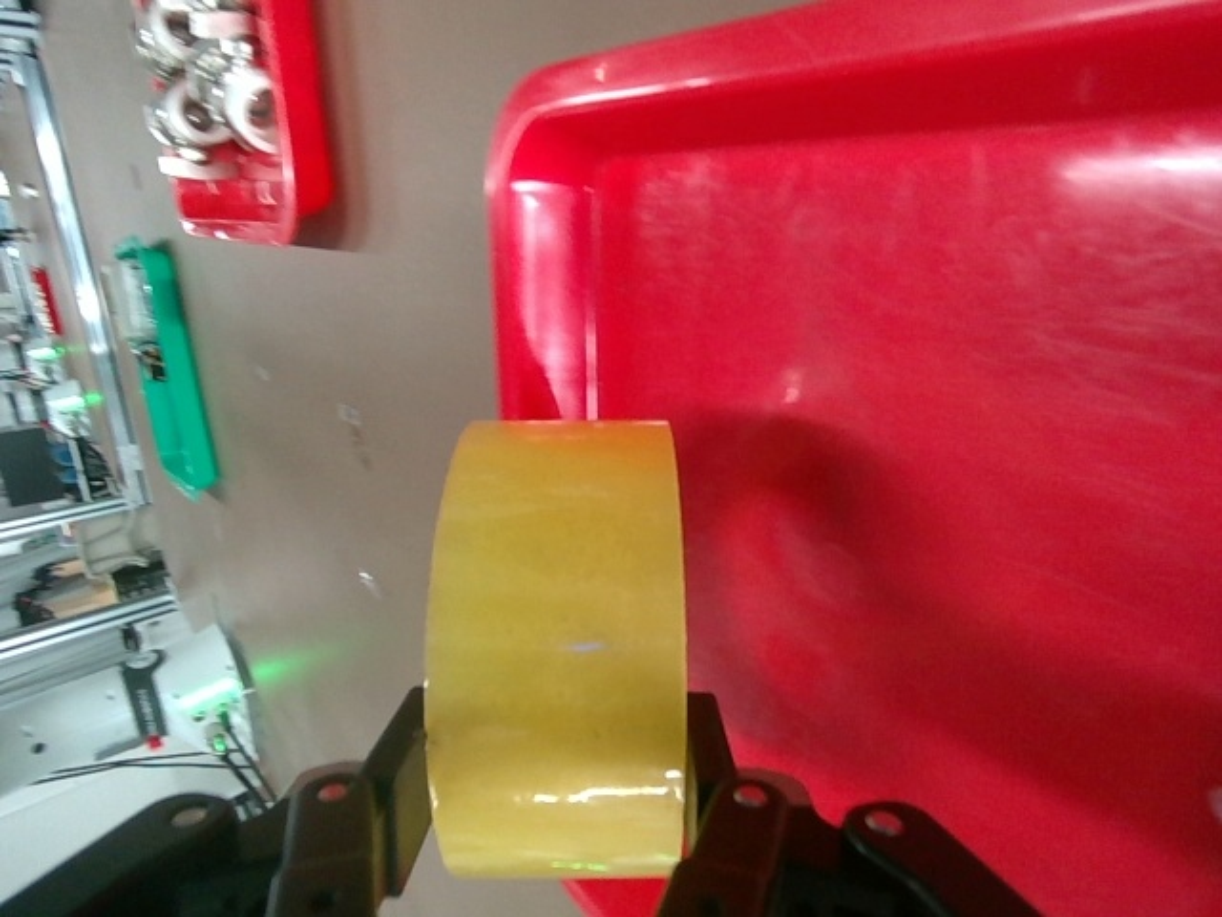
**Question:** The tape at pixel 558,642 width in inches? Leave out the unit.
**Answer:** 1.9

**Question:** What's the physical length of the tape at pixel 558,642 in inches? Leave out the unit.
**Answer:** 3.7

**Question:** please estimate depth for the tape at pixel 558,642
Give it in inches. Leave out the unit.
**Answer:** 5.4

